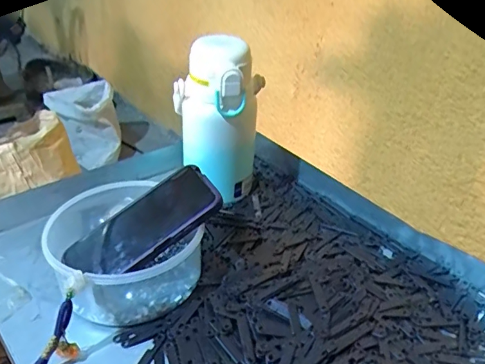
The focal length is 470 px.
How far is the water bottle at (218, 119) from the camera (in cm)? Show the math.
Endpoints: (244, 40), (224, 203)
True span ≈ 19.9 cm
Apparent span = √((244 − 224)² + (203 − 40)²) = 164 px
Depth = focal length × true span / apparent span = 470 × 19.9 / 164 = 57.0 cm
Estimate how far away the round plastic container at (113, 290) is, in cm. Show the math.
Endpoints: (42, 249), (201, 249)
True span ≈ 16.2 cm
Apparent span = 201 − 42 = 159 px
Depth = focal length × true span / apparent span = 470 × 16.2 / 159 = 47.9 cm
